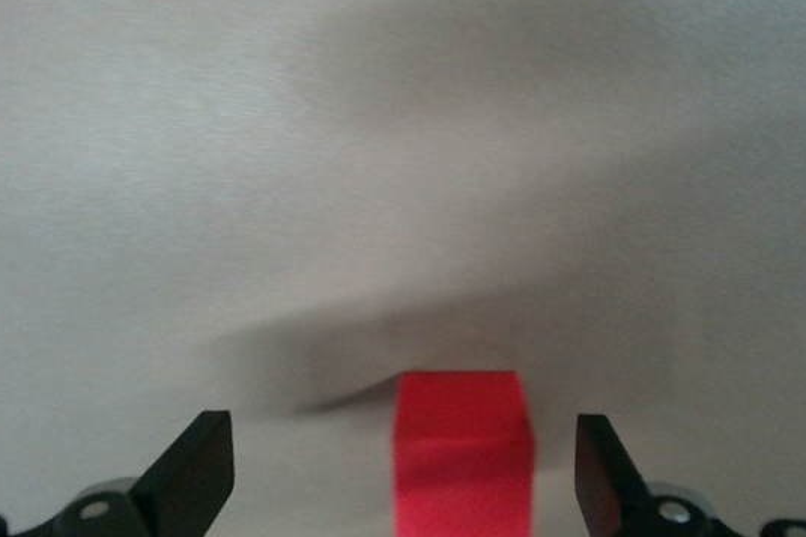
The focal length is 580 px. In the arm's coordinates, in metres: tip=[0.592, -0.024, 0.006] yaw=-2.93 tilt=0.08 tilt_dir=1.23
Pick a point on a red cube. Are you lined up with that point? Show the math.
Red cube: at (463, 480)
Where the gripper would land: (405, 450)
Gap right in the image ≈ 0.017 m
Gap up in the image ≈ 0.006 m, ignoring height (the point only appears below the landing spot because of the viewpoint)
Image right, in the arm's axes = (cos(yaw), sin(yaw)) = (cos(-2.93), sin(-2.93)) = (-0.978, -0.210)
Image up, in the arm's axes = (-sin(yaw), cos(yaw)) = (0.210, -0.978)
Move = gap right × image right + gap up × image up = 0.017 × (-0.978, -0.210) + 0.006 × (0.210, -0.978) = (-0.015, -0.009) m
Target = tip + move = (0.592, -0.024) + (-0.015, -0.009) = (0.577, -0.033) m
Length of the move = √((-0.015)² + (-0.009)²) = 0.017 m
Lined up (within 0.02 m)? 0.017 < 0.02, so yes
